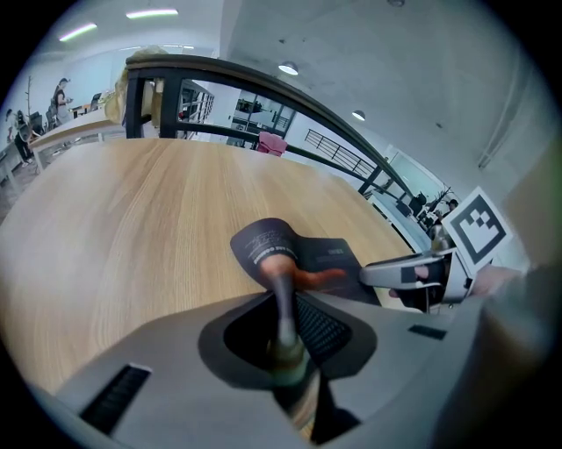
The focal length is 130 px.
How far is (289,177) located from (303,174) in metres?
0.092

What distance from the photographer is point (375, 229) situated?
37.2 cm

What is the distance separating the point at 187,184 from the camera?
181 millimetres

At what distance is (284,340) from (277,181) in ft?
0.981

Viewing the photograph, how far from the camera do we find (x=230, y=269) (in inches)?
4.91

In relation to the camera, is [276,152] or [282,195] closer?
[282,195]

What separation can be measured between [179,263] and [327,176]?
60.6 cm

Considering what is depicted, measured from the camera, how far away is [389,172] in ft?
3.314

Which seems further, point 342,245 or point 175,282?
point 342,245

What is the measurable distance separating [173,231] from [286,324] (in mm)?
148

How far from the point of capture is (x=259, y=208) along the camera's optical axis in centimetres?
21.2

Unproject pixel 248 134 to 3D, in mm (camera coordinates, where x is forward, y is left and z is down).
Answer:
(472, 134, -372)

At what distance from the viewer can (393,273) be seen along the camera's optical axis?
0.117 m

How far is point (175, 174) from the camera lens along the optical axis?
18.4 cm

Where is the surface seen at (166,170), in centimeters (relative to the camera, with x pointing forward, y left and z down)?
(18.2, 20.6, -9.8)

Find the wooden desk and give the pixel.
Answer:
(132, 219)

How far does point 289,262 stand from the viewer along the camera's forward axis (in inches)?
4.74

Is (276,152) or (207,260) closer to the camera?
(207,260)
